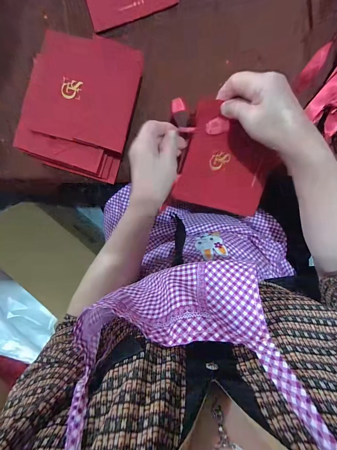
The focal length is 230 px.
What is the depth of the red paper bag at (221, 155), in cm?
33.8
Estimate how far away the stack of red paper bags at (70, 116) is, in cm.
33.7
